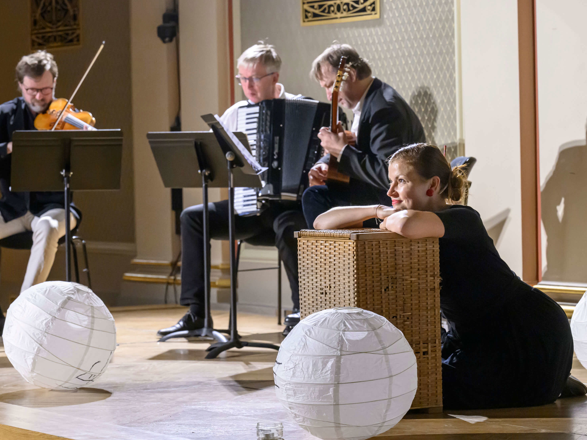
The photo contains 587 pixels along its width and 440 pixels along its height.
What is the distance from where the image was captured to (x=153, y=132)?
8.54 metres

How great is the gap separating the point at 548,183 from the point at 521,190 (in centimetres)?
21

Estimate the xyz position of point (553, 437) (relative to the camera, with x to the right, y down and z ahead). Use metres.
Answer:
(0.70, 0.58, 4.78)

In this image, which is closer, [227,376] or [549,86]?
[227,376]

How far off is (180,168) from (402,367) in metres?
3.70

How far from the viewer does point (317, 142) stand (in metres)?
8.80

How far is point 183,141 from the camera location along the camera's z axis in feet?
26.1

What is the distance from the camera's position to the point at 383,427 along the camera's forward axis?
459cm

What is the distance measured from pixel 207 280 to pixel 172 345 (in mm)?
404

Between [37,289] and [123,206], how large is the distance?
7736mm

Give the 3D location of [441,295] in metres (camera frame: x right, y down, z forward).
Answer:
(0.47, 0.24, 5.70)

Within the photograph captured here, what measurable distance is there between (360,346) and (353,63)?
415cm

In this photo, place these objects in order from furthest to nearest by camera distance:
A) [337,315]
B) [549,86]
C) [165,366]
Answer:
1. [549,86]
2. [165,366]
3. [337,315]

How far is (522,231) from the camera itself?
8.99 metres

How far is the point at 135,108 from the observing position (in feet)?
41.4

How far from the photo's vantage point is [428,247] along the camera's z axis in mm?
5475

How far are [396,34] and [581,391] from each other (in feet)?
15.3

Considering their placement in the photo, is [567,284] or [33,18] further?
[33,18]

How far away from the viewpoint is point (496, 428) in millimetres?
5034

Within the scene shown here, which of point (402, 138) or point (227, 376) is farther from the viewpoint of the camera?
point (402, 138)

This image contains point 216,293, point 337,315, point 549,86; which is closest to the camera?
point 337,315

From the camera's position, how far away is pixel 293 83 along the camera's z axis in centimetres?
1114

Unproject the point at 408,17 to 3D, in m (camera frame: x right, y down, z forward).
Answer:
(0.66, -1.15, 10.14)
